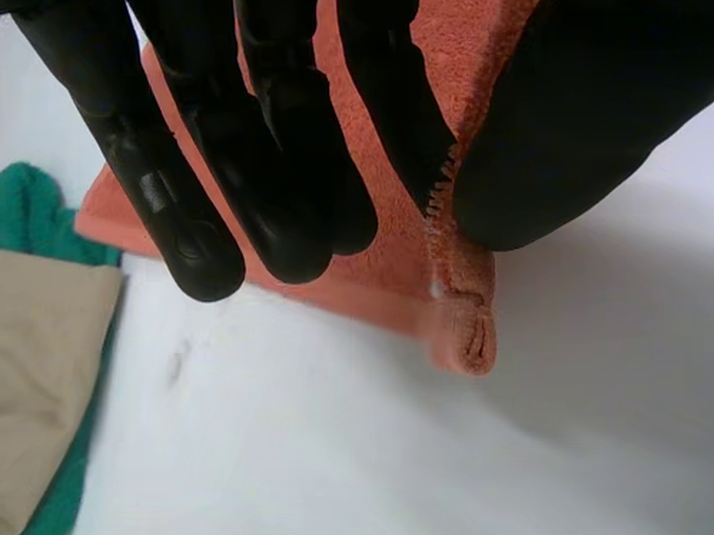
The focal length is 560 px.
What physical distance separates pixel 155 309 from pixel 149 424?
67 mm

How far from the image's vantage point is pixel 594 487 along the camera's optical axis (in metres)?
0.177

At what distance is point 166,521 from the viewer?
0.279 metres

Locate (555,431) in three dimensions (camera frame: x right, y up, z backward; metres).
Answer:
(0.067, -0.055, -0.187)

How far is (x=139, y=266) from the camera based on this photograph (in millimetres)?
352

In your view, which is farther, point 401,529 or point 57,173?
point 57,173

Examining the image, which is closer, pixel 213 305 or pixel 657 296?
pixel 657 296

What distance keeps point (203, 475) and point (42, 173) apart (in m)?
0.300

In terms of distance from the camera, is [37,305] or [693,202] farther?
[37,305]

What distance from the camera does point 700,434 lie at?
0.168m

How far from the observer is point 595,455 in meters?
0.179

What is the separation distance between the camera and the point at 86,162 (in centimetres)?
43.3

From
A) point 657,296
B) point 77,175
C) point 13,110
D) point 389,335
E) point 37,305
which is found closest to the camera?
point 657,296

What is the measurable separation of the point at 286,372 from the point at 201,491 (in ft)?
0.250

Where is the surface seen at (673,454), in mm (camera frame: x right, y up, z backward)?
(97, -57, -169)

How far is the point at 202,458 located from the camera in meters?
0.274

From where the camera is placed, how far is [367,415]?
0.227m

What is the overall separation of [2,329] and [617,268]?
364mm

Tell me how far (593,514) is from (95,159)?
0.404m

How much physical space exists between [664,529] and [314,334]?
151mm

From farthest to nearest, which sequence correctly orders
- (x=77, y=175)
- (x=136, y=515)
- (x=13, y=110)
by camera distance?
(x=13, y=110) > (x=77, y=175) > (x=136, y=515)

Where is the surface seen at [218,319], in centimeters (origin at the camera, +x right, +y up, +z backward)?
(-7.3, -2.8, -29.4)

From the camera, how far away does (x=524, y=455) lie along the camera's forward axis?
0.625 feet
